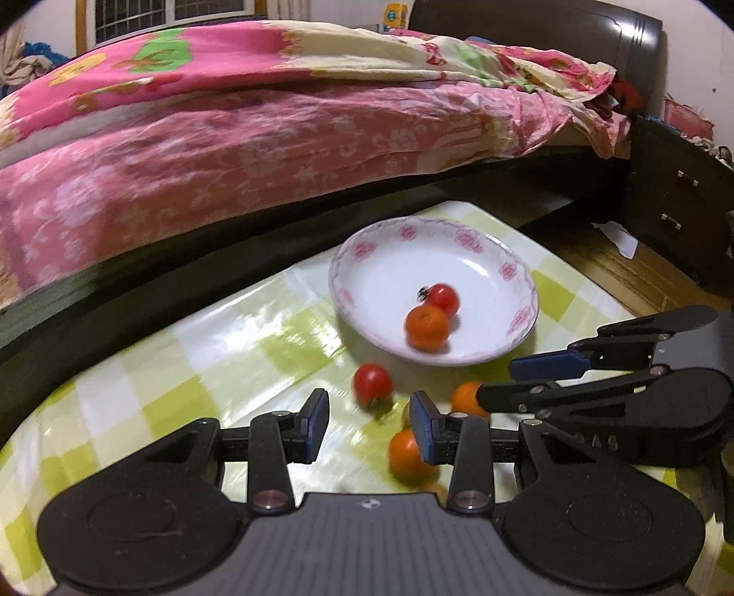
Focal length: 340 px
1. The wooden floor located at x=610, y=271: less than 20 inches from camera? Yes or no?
No.
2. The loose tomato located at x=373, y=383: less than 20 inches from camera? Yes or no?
Yes.
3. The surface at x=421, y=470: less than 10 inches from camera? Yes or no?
Yes.
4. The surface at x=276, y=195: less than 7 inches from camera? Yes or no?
No.
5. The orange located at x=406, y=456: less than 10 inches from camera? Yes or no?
Yes.
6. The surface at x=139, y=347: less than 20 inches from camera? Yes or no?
Yes.
